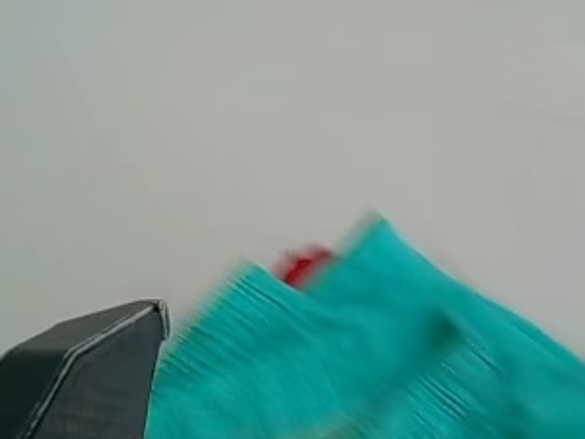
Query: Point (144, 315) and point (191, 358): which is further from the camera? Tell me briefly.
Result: Point (191, 358), I'd say.
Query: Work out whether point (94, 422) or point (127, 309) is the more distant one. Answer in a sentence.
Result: My answer is point (127, 309).
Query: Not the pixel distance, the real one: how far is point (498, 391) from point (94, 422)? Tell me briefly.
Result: 17.7 centimeters
